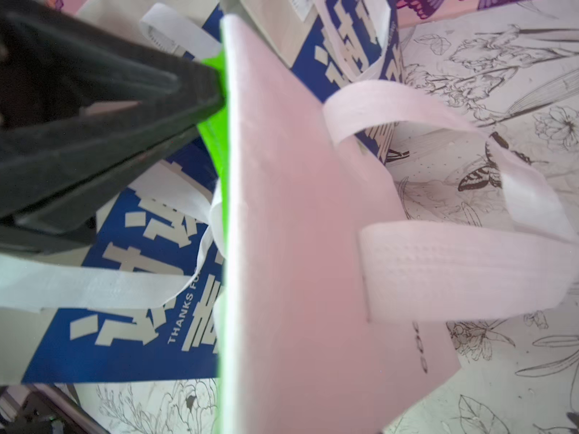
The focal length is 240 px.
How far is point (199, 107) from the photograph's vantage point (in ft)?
0.271

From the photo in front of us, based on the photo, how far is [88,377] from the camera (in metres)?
0.180

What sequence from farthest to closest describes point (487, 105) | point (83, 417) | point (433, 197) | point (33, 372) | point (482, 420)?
point (83, 417), point (487, 105), point (433, 197), point (482, 420), point (33, 372)

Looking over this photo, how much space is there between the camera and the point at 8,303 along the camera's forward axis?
0.144 metres

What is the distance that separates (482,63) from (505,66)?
0.099 feet

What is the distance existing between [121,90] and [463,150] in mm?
362

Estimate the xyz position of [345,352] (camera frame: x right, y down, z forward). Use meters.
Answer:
(0.015, 0.034, 0.066)

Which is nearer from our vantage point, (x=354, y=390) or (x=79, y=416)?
(x=354, y=390)

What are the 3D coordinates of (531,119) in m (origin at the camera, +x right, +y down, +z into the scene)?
(0.301, -0.113, 0.291)

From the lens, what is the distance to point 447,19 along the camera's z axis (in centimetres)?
41.5

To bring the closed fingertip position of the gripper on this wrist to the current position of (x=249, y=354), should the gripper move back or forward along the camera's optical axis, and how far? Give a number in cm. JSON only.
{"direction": "back", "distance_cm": 4.8}

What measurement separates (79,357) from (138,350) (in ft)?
0.123

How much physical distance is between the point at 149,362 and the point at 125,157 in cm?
19.5

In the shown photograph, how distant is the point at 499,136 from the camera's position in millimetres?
297

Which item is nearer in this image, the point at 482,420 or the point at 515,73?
the point at 482,420

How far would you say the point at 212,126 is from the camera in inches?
3.50

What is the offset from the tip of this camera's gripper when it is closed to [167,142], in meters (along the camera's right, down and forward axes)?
(-0.047, -0.074, -0.008)

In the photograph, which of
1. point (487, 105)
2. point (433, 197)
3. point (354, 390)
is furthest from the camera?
point (487, 105)

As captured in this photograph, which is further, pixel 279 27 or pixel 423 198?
pixel 423 198

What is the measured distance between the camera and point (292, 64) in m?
0.188

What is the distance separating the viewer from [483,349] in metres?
0.223

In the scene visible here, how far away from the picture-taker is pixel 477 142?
12.01 inches

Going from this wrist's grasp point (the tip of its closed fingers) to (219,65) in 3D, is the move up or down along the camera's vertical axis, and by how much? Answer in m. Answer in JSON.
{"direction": "up", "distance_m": 0.101}

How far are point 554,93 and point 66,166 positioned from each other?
47.2cm

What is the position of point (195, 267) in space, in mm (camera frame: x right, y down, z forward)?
(-92, 46, 245)

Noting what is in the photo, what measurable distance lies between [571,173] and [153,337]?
1.456 feet

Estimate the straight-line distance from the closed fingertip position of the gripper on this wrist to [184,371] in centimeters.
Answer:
19.4
